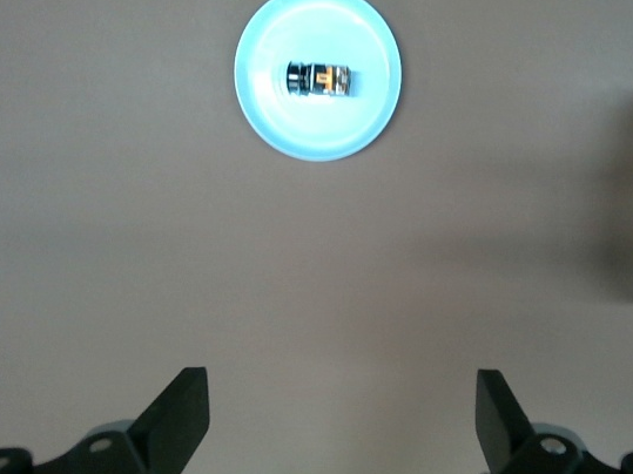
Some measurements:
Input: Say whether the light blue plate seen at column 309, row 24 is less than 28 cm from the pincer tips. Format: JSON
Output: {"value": false}
